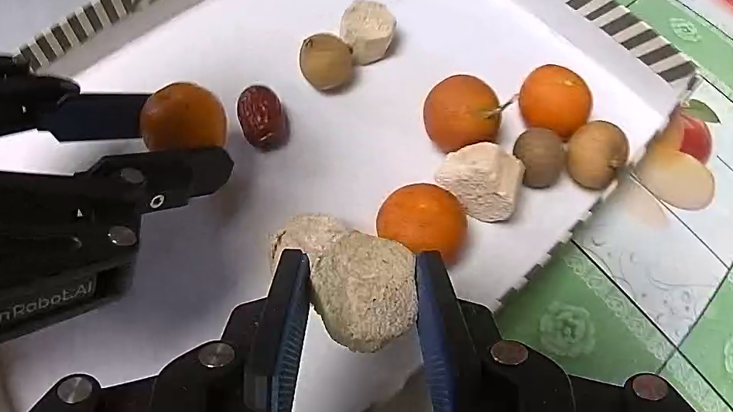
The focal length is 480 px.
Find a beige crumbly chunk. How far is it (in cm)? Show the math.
Position in the image: (364, 277)
Edges: (361, 232), (368, 352)
Size in the image = sqrt((368 - 361)^2 + (352 - 232)^2) = 120 px
Actual size: about 3.0 cm
Distance from the camera = focal length * actual size / size in the image = 480 * 3.0 / 120 = 12.0 cm
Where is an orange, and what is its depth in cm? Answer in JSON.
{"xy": [553, 99], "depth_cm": 18.0}
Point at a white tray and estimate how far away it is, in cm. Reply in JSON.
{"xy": [231, 29], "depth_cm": 24.3}
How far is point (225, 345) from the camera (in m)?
0.08
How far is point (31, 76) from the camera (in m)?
0.14
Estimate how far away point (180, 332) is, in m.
0.15
